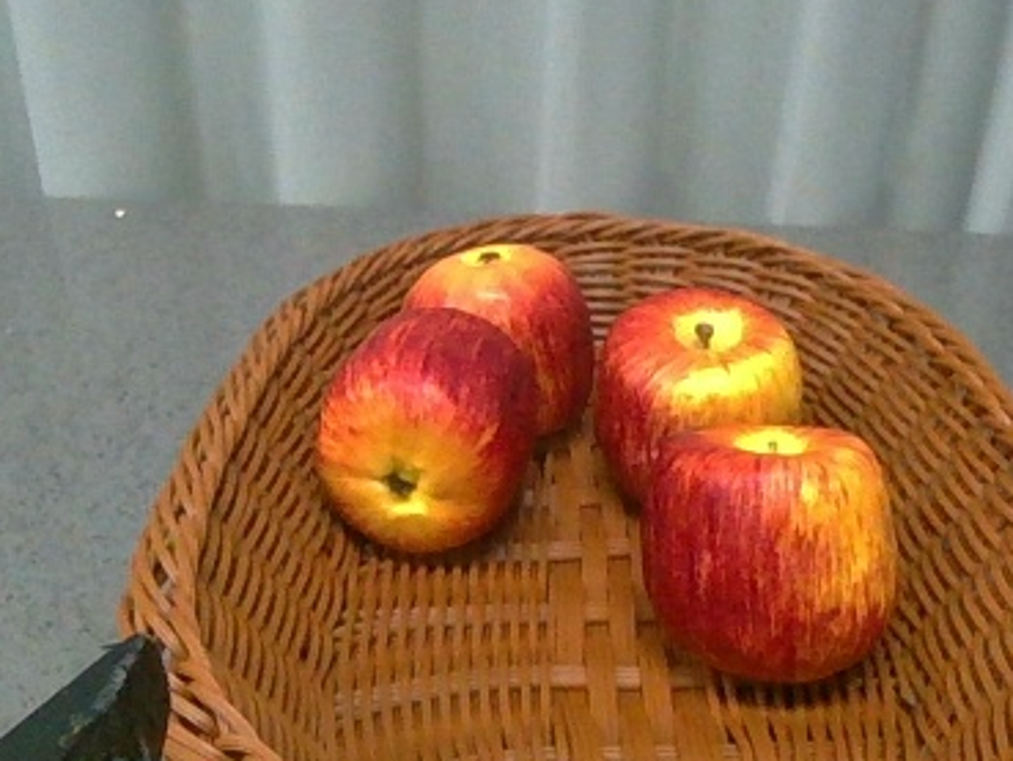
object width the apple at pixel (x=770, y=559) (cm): 6
